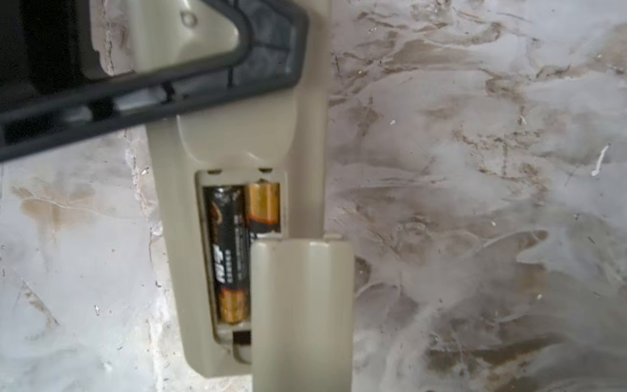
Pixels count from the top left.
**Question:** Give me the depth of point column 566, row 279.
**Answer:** 18.7 centimetres

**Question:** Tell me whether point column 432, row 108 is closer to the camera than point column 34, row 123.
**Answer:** no

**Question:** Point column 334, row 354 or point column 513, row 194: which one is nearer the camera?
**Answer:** point column 334, row 354

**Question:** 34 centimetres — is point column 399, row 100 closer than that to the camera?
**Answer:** yes

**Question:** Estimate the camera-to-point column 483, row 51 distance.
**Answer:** 22.1 centimetres

